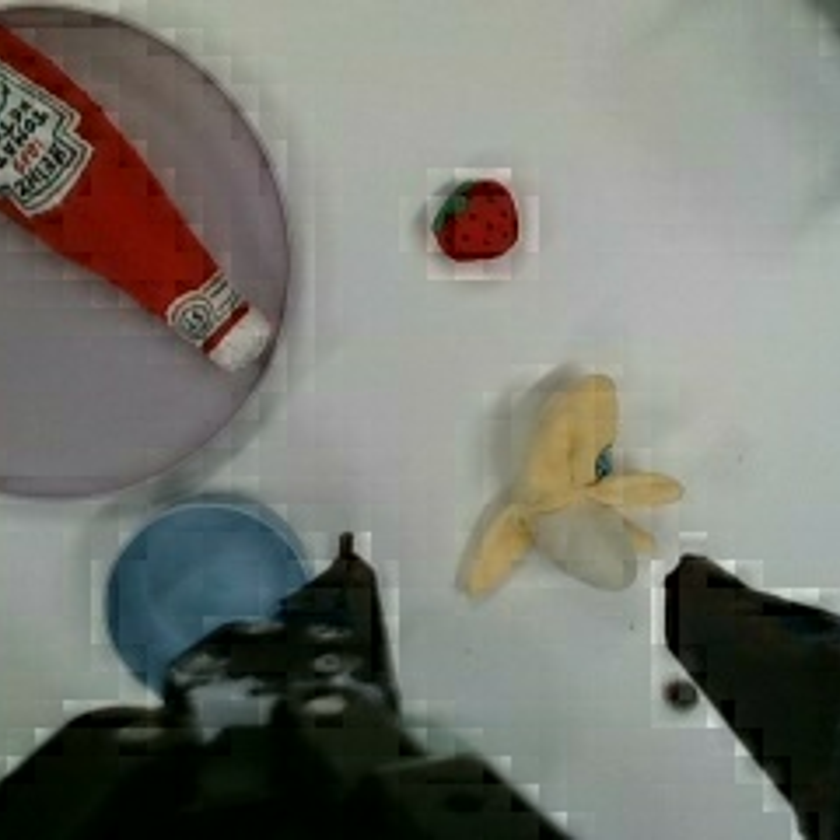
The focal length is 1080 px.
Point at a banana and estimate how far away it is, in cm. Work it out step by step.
Location: (572, 488)
Edges: (515, 473), (654, 548)
Size in the image = sqrt((654 - 515)**2 + (548 - 473)**2) = 158 px
Actual size ~ 8.3 cm
Distance from the camera = focal length * actual size / size in the image = 1080 * 8.3 / 158 = 56.7 cm
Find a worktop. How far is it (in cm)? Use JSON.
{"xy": [785, 316], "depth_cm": 57.8}
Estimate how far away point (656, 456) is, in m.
0.573
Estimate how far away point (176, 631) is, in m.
0.533
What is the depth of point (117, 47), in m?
0.550
